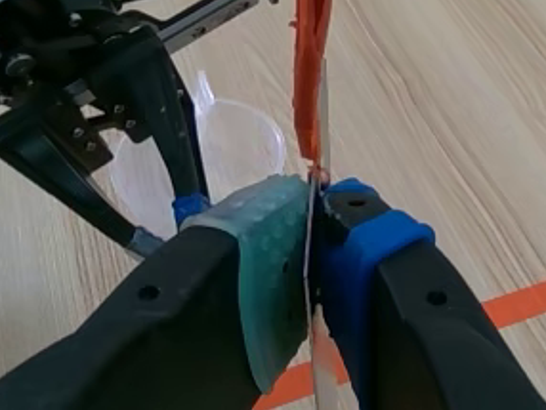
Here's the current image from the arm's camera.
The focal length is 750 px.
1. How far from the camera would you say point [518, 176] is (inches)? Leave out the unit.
20.1
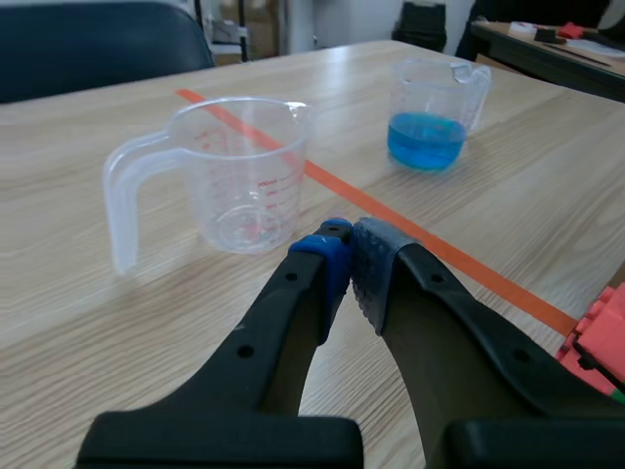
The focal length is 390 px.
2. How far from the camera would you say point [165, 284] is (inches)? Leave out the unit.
10.0
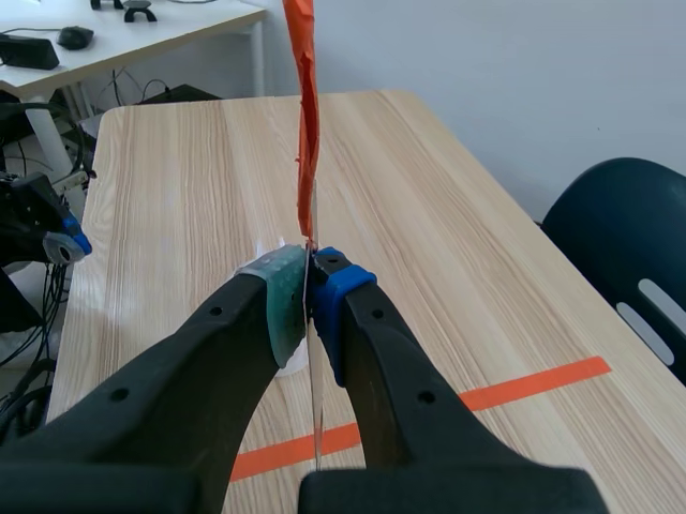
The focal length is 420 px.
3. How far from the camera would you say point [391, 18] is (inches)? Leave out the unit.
40.7
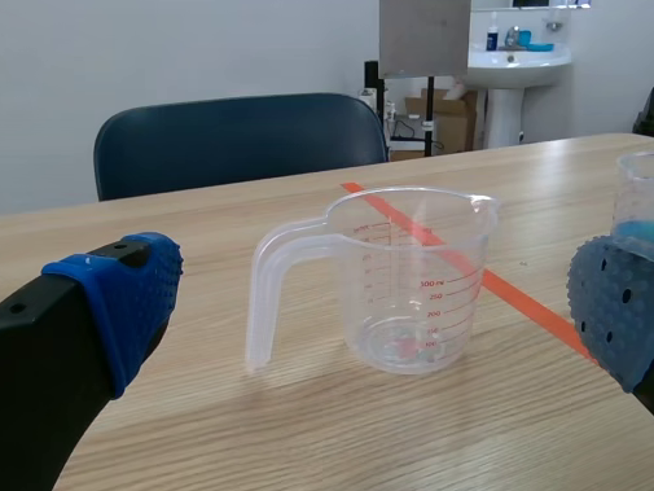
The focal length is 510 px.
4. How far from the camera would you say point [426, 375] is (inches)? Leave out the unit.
11.3
